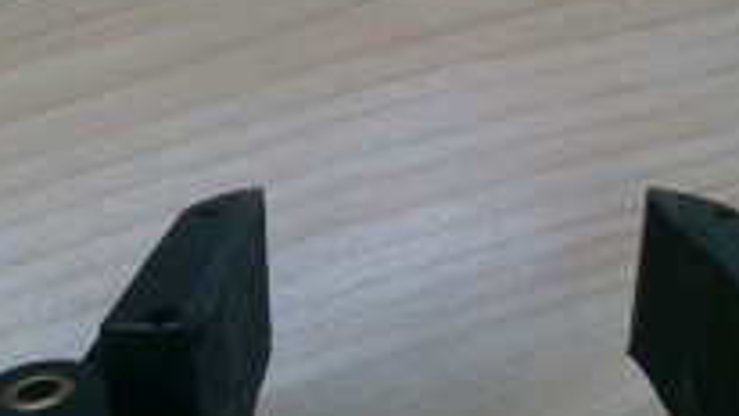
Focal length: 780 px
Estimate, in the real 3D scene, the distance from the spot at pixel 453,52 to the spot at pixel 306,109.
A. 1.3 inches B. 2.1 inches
A
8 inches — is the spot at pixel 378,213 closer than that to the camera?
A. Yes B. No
A
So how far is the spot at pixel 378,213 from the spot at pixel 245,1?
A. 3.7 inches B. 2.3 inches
B
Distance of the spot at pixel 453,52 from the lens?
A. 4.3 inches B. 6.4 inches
B
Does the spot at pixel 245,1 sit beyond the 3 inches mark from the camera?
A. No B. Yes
B
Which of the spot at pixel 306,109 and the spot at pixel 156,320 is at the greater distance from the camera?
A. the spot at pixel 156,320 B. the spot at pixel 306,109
B
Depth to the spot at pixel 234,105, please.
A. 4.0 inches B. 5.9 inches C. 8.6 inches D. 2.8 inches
B
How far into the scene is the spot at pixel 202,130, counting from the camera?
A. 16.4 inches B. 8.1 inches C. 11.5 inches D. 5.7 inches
D
